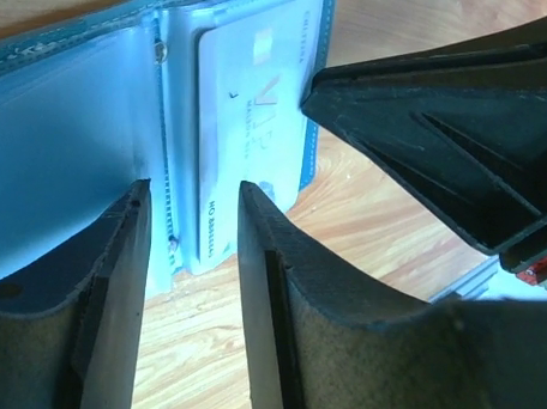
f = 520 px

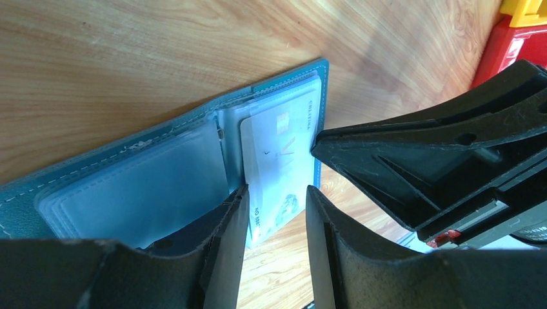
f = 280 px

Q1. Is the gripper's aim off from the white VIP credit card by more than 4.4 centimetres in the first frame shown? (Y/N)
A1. N.

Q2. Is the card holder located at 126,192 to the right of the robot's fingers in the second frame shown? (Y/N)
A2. N.

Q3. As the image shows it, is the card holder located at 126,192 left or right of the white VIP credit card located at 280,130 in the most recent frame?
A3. left

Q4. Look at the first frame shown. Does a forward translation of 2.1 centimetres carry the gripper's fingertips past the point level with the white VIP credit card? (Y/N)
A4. N.

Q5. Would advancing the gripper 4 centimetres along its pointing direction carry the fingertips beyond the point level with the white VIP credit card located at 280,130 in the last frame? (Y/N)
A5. Y.

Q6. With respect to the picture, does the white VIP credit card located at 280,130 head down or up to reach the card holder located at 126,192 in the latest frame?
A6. down

